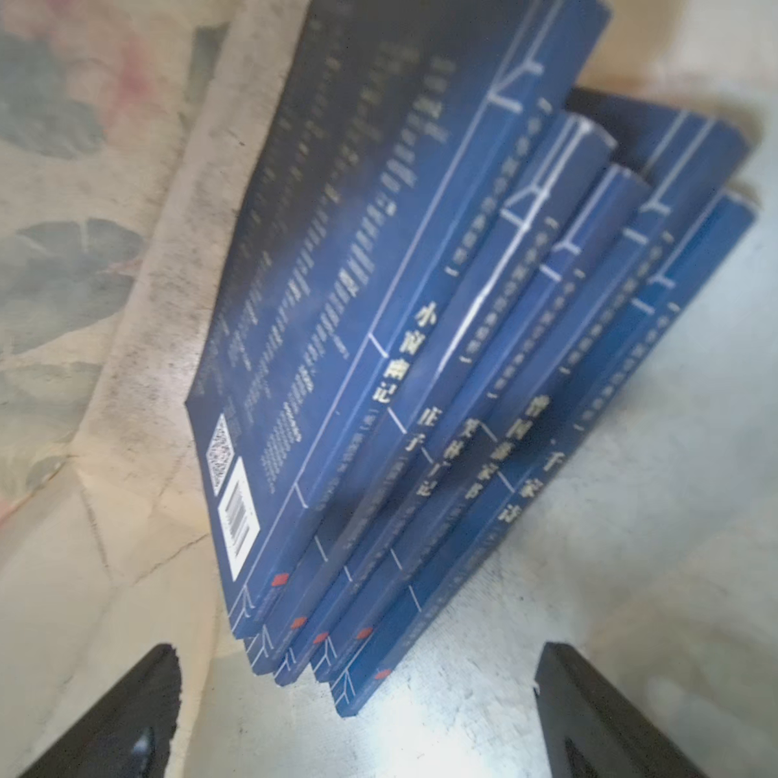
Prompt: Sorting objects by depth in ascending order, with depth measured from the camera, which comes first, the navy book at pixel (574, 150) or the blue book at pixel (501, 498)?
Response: The navy book.

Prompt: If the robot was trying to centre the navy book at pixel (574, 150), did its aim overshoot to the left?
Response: Yes.

